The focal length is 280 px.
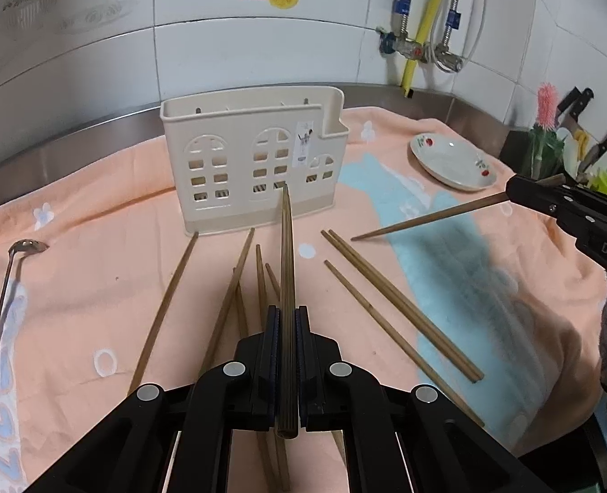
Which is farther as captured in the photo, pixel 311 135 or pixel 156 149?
pixel 156 149

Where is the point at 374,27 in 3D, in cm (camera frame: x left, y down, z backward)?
(-12.8, -37.5, -35.8)

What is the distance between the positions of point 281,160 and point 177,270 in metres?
0.15

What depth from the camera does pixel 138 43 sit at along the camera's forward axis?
0.23 meters

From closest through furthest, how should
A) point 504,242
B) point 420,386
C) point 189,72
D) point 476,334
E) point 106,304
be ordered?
1. point 420,386
2. point 106,304
3. point 476,334
4. point 189,72
5. point 504,242

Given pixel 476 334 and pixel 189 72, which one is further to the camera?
pixel 189 72

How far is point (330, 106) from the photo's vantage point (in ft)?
0.99

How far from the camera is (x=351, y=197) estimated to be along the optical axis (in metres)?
0.38

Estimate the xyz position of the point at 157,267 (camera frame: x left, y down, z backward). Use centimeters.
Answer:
(15.1, 2.2, -26.0)

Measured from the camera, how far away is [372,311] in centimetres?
25.5

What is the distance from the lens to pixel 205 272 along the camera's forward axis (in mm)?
265

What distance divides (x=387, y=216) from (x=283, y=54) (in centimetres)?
28.1

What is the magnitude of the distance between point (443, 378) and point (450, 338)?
0.04 metres

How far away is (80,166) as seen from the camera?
26.9 centimetres

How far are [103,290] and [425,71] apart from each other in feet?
2.25

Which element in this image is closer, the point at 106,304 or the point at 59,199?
the point at 106,304

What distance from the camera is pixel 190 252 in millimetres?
280

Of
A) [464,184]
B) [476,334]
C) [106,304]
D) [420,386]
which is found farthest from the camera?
[464,184]

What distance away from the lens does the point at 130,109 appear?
0.28 metres

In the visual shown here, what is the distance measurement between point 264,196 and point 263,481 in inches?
10.54

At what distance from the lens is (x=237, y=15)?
0.866 feet

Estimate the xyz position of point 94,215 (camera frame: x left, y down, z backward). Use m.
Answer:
(0.273, -0.040, -0.288)

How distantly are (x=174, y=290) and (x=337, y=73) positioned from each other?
1.356ft
